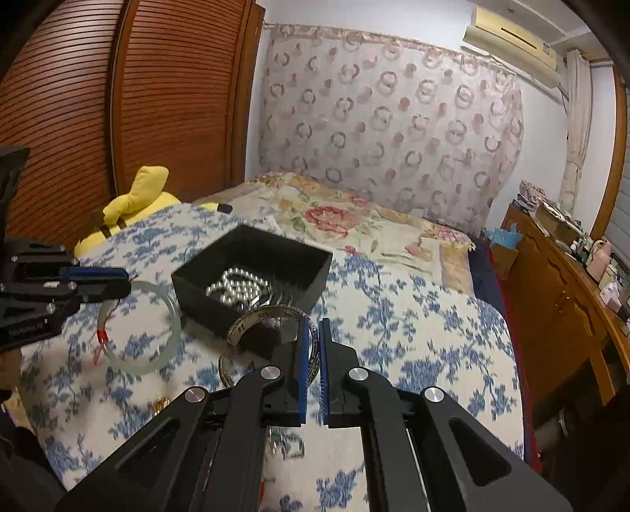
Of the spot at pixel (404, 185) and the spot at pixel (472, 244), which has the smaller depth?
Answer: Should be the spot at pixel (472, 244).
Which object, the spot at pixel (220, 148) or the spot at pixel (267, 168), has more distance to the camera?
Answer: Looks like the spot at pixel (267, 168).
Distance between the spot at pixel (267, 168) and the spot at pixel (182, 343) please
Answer: My estimate is 228 centimeters.
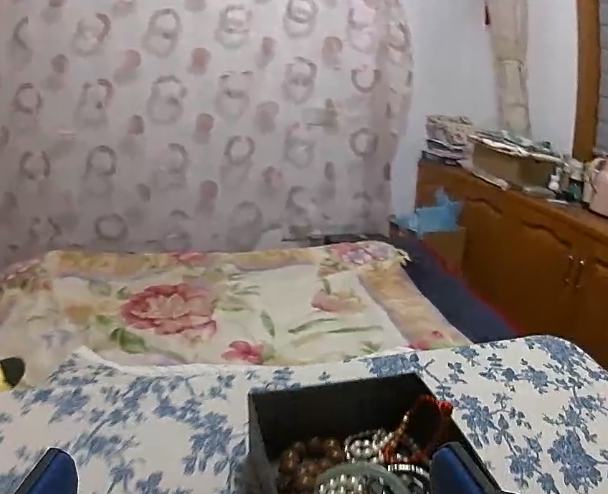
Of the spot at pixel (131, 163) and the spot at pixel (199, 343), which has the smaller depth?
Answer: Should be the spot at pixel (199, 343).
Which object, the spot at pixel (326, 3) or the spot at pixel (40, 442), has more distance to the camera?
Answer: Looks like the spot at pixel (326, 3).
Distance between the spot at pixel (270, 83) and the spot at pixel (199, 343) please
Answer: My estimate is 146 centimeters.
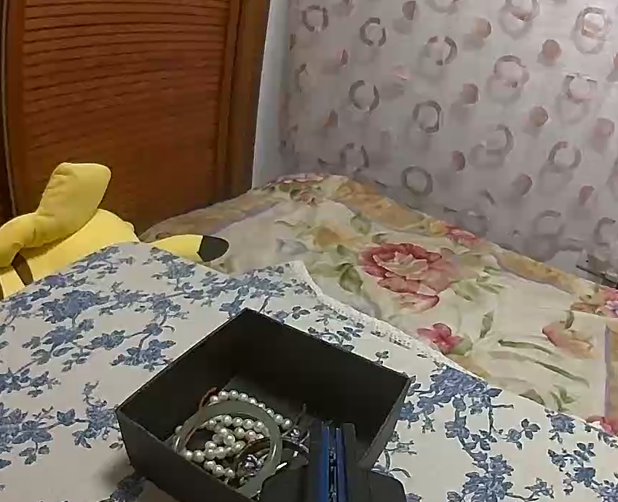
Of the spot at pixel (271, 164) and the spot at pixel (354, 83), which has the smaller depth?
Answer: Should be the spot at pixel (354, 83).
Which object, the spot at pixel (169, 96) or the spot at pixel (426, 375), has more distance to the camera?
Answer: Looks like the spot at pixel (169, 96).
Distance between the spot at pixel (271, 164) and the spot at pixel (533, 183) please
Answer: My estimate is 136 centimeters.
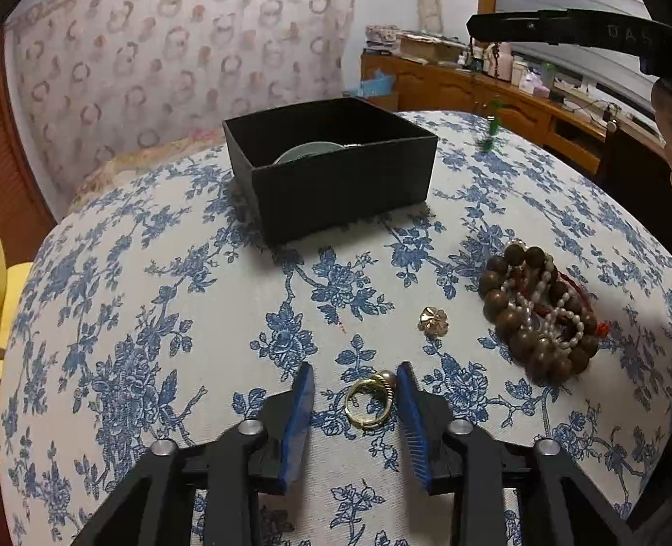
Of the spot at pixel (385, 436) and the spot at pixel (266, 335), which has the smaller depth?
Answer: Should be the spot at pixel (385, 436).
Which object, the spot at pixel (315, 528) or the spot at pixel (121, 363), has more distance to the camera?
Answer: Looks like the spot at pixel (121, 363).
Distance between the spot at pixel (315, 528) and the spot at pixel (463, 69) please
Answer: My estimate is 198 centimeters.
